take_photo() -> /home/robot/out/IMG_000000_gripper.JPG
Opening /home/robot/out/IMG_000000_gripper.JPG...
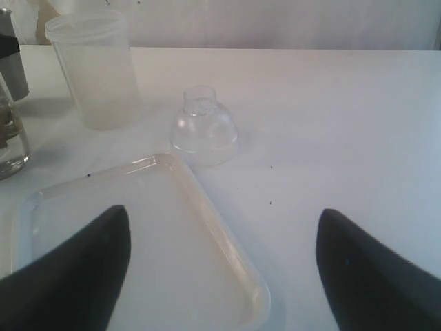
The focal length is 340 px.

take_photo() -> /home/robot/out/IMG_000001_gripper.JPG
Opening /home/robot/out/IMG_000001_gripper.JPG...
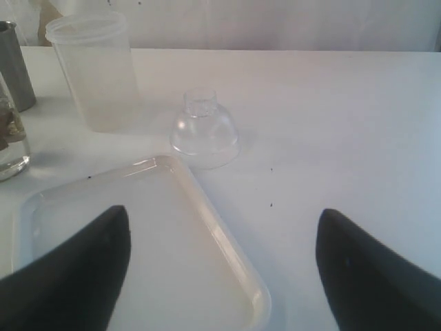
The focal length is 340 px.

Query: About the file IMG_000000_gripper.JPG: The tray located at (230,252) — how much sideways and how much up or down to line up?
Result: Right by 10 millimetres, down by 112 millimetres
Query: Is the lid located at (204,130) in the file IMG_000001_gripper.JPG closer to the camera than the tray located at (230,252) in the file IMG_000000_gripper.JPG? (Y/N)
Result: N
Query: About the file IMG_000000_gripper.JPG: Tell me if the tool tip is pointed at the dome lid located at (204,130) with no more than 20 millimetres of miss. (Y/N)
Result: N
